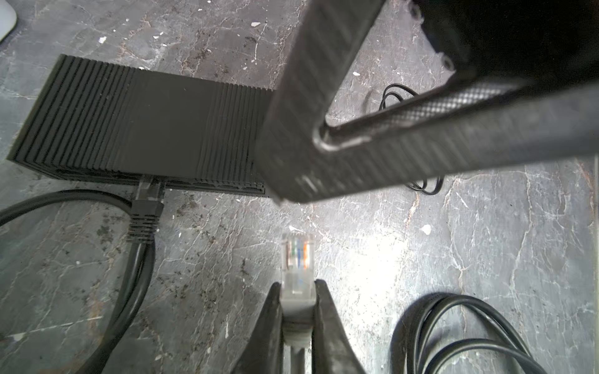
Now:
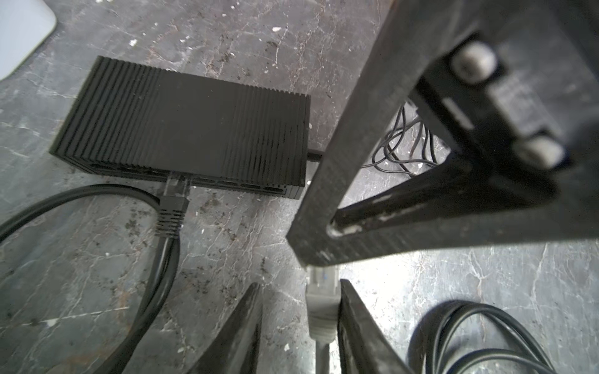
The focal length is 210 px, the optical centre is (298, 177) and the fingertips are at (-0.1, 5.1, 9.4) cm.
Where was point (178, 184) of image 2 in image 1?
[150, 187]
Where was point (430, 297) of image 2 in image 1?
[413, 291]
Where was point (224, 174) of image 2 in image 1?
[199, 175]
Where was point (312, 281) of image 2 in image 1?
[286, 285]
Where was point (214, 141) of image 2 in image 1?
[188, 141]
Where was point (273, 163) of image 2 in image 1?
[251, 162]
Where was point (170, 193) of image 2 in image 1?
[142, 197]
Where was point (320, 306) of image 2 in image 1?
[294, 311]
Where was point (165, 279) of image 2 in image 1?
[138, 286]
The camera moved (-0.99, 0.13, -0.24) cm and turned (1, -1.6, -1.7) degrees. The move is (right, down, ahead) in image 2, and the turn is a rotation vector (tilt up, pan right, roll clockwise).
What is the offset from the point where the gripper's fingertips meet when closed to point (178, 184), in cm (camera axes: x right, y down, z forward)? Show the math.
In image 1: (150, 187)
Lens distortion: small
Without the rotation = (150, 187) rotated by (-1, 1.6, 1.7) degrees = (158, 186)
Shift in x = 158 - 178 = -20 px
Pixels from centre = 158 - 298 = -140 px
Depth = (focal length * move right - pixels from centre * move ahead) / shift = (210 * (-0.99) - (-140) * (-0.24)) / (-20) = (-207.9 - 33.6) / (-20) = -241.5 / (-20) = 12.1 cm
Right of the camera = (x - centre x) * depth / focal length = (178 - 298) * 12.1 / 210 = -6.9 cm
Down from the camera = (y - centre y) * depth / focal length = (184 - 177) * 12.1 / 210 = 0.4 cm
Offset = (right, down, depth) - fingertips = (-6.9, 0.4, 12.1) - (-0.1, 5.1, 9.4) = (-6.8, -4.7, 2.7) cm
Between the fingers? no
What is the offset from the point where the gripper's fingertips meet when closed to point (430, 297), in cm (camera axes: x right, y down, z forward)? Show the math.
In image 1: (413, 291)
Lens distortion: small
Without the rotation = (413, 291) rotated by (-1, 1.6, 1.7) degrees = (418, 301)
Shift in x = 418 - 430 = -12 px
Pixels from centre = 418 - 298 = 120 px
Depth = (focal length * move right - pixels from centre * move ahead) / shift = (210 * (-0.99) - 120 * (-0.24)) / (-12) = (-207.9 - (-28.8)) / (-12) = -179.1 / (-12) = 14.9 cm
Right of the camera ~ 9.4 cm
Down from the camera ~ 8.0 cm
Offset = (right, down, depth) - fingertips = (9.4, 8.0, 14.9) - (-0.1, 5.1, 9.4) = (9.5, 2.9, 5.5) cm
Between the fingers? no
